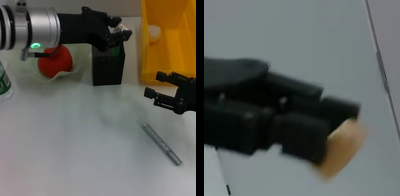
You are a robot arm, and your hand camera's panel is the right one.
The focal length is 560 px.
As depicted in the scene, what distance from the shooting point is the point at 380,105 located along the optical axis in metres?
0.649

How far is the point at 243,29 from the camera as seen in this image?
0.811m

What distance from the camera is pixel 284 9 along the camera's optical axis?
28.81 inches

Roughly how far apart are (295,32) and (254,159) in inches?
9.60

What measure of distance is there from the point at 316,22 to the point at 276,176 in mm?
266

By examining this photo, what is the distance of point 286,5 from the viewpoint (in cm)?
72.6

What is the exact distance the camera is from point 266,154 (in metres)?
0.851

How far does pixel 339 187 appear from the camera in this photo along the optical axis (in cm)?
74.0

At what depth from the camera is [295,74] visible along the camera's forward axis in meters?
0.750

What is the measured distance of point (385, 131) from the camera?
2.142 ft

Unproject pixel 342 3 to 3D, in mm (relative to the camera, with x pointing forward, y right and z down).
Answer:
(653, 46, -107)

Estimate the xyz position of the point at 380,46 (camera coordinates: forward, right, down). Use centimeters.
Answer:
(62.5, 8.5, -5.6)

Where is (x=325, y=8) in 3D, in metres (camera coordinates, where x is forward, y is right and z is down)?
(0.676, 0.027, -0.105)

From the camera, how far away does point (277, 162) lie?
0.835m
